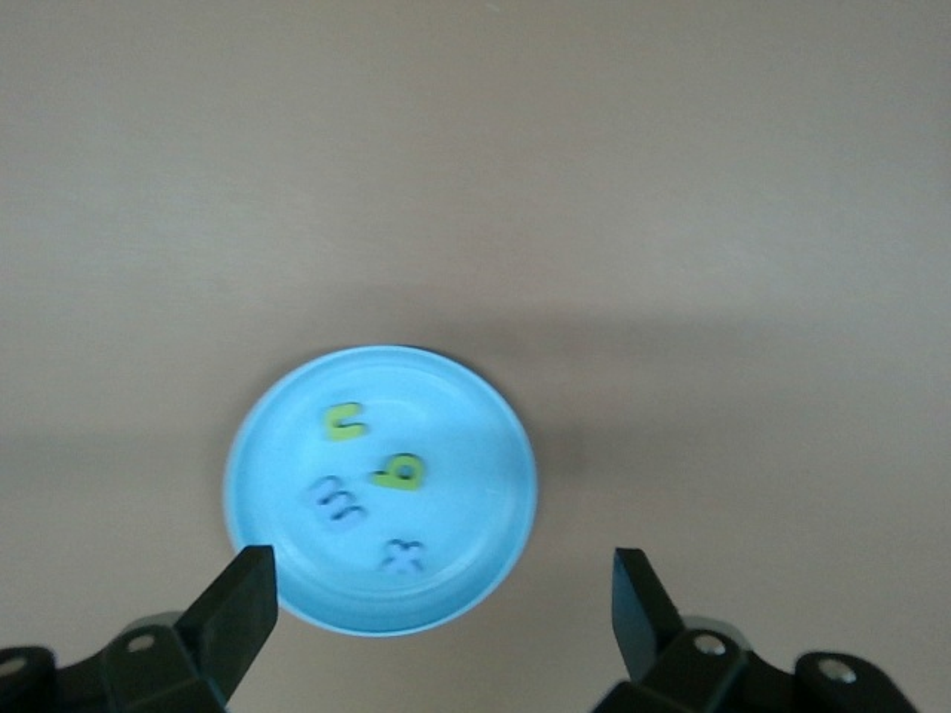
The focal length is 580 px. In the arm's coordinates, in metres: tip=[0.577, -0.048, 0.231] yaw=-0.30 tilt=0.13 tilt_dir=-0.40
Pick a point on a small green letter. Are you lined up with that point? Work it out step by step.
Small green letter: pixel (404, 468)
Spot straight below the gripper: (421, 420)
Gap right in the picture ≈ -0.012 m
Gap up in the picture ≈ -0.034 m
Picture right, in the arm's axes = (cos(yaw), sin(yaw)) = (cos(-0.30), sin(-0.30)) = (0.955, -0.296)
Picture up, in the arm's axes = (-sin(yaw), cos(yaw)) = (0.296, 0.955)
Move = gap right * picture right + gap up * picture up = -0.012 * (0.955, -0.296) + (-0.034) * (0.296, 0.955) = (-0.022, -0.029) m
New position = tip + move = (0.577, -0.048) + (-0.022, -0.029) = (0.555, -0.077) m
Length of the move = sqrt((-0.022)^2 + (-0.029)^2) = 0.036 m
Lined up (within 0.02 m)? 0.036 >= 0.02, so no
